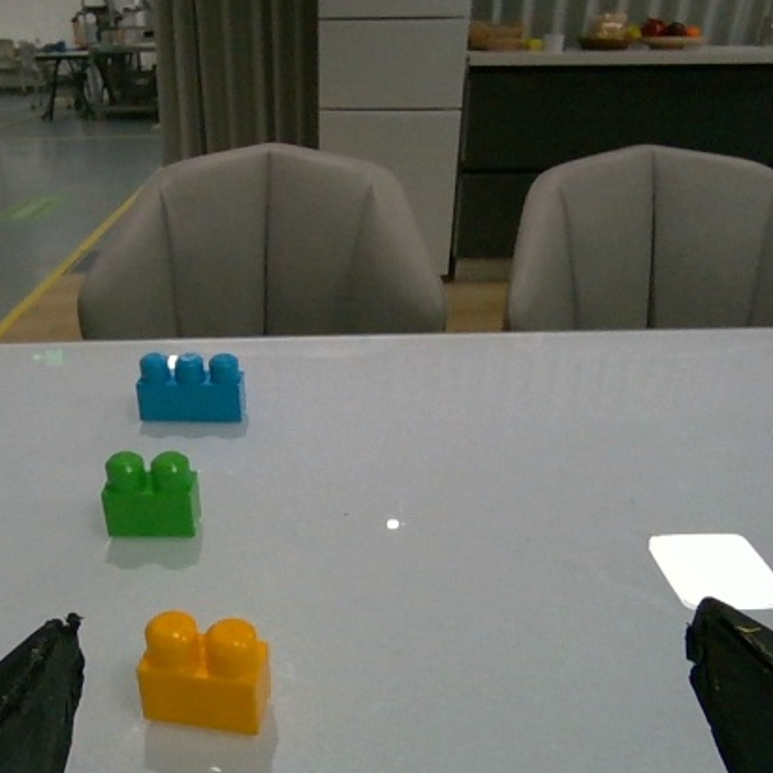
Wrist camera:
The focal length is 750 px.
Query: How far should the jaws open to grab the yellow block at pixel (205, 674)? In meters, please. Digits only.
Result: 0.067
Query: In this picture, how far from the camera is the yellow block at pixel (205, 674)? In meters, please. Digits only.
Result: 0.381
